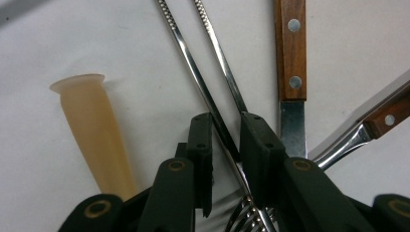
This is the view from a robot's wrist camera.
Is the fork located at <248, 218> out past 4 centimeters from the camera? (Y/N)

Y.

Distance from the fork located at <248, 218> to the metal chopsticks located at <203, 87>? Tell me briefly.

The distance is about 6.5 centimeters.

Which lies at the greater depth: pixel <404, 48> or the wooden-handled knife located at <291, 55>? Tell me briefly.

I'd go with pixel <404, 48>.

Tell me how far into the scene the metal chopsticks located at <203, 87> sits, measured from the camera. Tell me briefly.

About 11.0 centimeters.

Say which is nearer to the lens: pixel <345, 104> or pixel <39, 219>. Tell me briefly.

The closer one is pixel <39, 219>.

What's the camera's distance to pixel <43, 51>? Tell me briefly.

The depth is 9.9 centimeters.

